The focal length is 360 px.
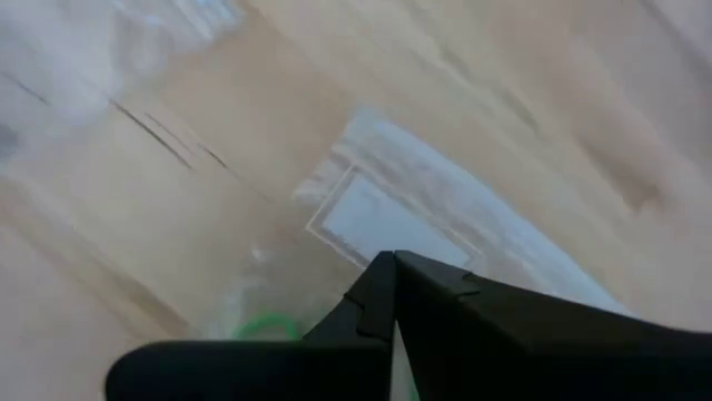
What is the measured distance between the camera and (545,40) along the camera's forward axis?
0.138 meters

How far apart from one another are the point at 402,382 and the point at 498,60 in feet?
0.385

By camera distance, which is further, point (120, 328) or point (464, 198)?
point (464, 198)

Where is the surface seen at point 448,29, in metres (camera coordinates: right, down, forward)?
(0.033, -0.063, 0.129)

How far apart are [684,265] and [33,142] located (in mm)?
228

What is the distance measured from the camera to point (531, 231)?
12.9cm

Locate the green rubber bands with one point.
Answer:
[265, 326]

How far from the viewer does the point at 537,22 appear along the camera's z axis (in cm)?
13.8

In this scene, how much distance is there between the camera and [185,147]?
107 mm

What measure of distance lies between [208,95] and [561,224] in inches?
5.09

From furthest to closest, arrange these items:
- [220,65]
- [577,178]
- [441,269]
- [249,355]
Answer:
1. [577,178]
2. [220,65]
3. [441,269]
4. [249,355]

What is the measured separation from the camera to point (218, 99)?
111 millimetres

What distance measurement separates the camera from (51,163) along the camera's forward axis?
100mm

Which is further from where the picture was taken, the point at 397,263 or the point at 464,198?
the point at 464,198

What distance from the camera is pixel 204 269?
106mm

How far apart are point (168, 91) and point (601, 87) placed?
15.8 centimetres

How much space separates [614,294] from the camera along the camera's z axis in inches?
5.27

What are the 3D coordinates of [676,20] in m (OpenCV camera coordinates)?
(0.136, -0.078, 0.152)
